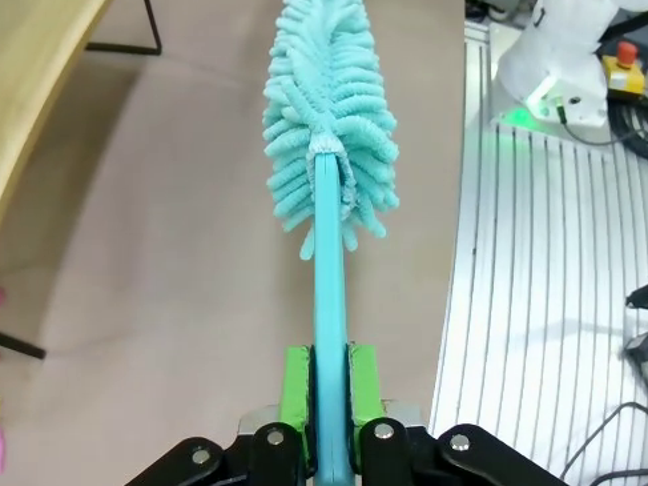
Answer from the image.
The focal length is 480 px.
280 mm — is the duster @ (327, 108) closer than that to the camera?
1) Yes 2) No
1) Yes
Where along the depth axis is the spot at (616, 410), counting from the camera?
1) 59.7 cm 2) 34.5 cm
1) 59.7 cm
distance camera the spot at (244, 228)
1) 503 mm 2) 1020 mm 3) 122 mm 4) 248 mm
1) 503 mm
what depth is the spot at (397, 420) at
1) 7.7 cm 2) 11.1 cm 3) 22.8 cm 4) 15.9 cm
2) 11.1 cm
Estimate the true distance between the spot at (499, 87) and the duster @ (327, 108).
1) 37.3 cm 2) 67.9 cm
2) 67.9 cm
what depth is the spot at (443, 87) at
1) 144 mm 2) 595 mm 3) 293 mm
2) 595 mm
